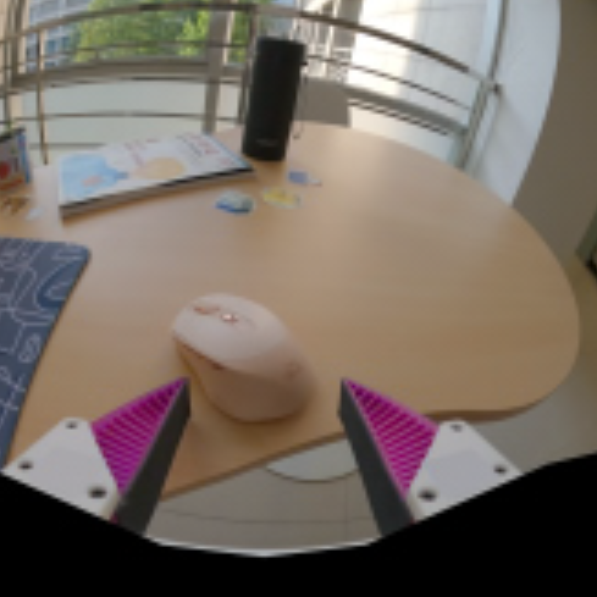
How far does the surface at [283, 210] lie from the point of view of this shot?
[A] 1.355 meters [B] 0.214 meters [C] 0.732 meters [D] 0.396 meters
D
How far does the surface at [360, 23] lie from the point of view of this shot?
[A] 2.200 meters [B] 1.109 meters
B
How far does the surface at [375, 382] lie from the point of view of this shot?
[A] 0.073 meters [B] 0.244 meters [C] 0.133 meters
B
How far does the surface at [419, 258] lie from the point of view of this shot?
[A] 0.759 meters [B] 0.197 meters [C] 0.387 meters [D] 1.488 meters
C
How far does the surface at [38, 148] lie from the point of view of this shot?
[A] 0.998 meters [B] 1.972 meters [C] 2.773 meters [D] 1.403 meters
D
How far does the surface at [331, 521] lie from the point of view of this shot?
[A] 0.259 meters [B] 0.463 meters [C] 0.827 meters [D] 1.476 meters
C
